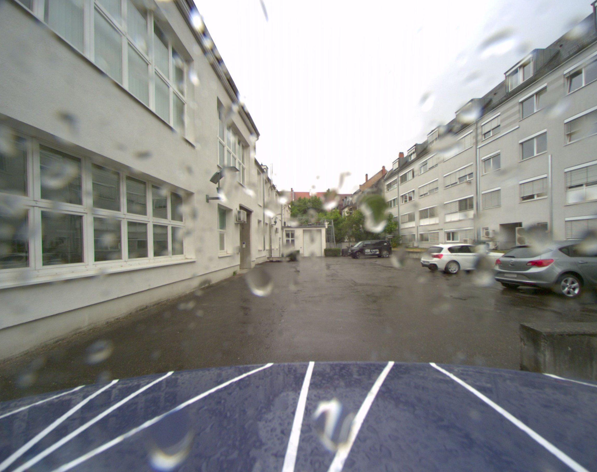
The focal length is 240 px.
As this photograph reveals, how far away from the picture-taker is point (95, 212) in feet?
29.5

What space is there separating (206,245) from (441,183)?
2697 centimetres

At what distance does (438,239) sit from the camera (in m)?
26.6

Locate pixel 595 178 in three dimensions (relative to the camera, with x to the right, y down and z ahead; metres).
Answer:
(16.89, -3.28, 12.44)

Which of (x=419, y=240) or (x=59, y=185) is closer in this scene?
(x=59, y=185)

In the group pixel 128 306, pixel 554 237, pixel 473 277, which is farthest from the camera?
pixel 554 237

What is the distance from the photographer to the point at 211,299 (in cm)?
709

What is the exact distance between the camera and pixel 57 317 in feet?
12.3

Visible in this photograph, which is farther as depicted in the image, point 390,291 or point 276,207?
point 276,207

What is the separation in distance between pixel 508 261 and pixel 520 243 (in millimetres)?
13893

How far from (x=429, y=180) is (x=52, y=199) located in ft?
105

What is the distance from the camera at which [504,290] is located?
6384 millimetres

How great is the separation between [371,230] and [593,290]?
99.8 feet

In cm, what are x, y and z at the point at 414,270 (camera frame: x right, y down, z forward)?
(681, 201, 1328)

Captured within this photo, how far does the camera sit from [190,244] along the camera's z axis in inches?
301

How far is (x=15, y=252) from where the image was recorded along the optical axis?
3.55 m

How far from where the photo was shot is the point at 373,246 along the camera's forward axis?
24.6m

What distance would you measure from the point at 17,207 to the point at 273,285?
6.87 m

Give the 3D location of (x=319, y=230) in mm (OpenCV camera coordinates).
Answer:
(2968, -706, 31509)

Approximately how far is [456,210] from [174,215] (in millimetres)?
25996

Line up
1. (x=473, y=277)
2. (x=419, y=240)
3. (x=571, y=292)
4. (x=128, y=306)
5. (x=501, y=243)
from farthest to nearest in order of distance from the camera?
(x=419, y=240) → (x=501, y=243) → (x=473, y=277) → (x=571, y=292) → (x=128, y=306)

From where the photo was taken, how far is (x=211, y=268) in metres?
8.85

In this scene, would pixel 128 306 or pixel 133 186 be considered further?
pixel 133 186
